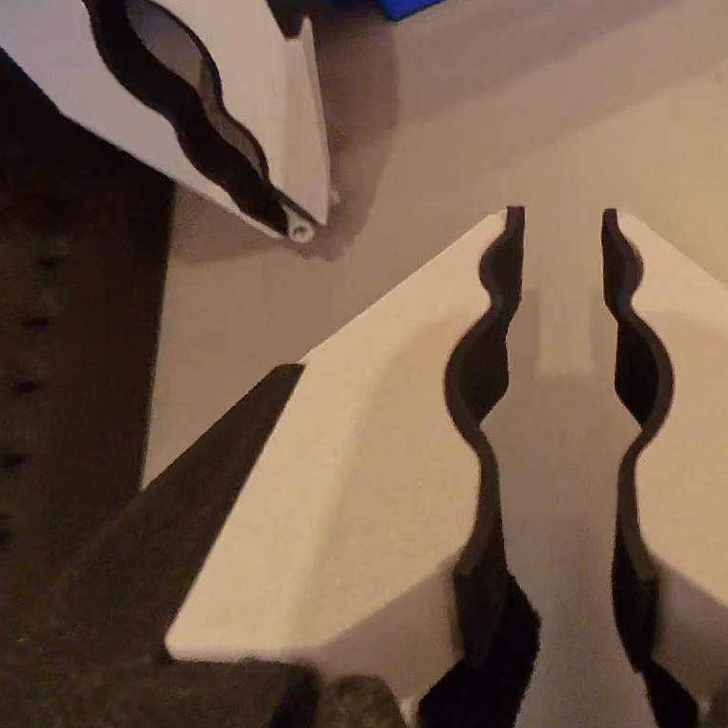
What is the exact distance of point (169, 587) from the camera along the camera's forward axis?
3.00 inches

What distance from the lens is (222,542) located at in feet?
0.260

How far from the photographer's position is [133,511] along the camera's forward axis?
0.084 meters

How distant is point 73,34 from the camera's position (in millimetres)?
187

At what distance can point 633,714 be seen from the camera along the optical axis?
18.8 cm

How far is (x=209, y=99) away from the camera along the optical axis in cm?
29.4

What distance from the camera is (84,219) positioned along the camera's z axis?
28.0 cm

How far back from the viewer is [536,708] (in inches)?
7.78

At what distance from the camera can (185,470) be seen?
0.088 m

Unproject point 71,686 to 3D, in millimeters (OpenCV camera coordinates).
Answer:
(-21, 25, 71)
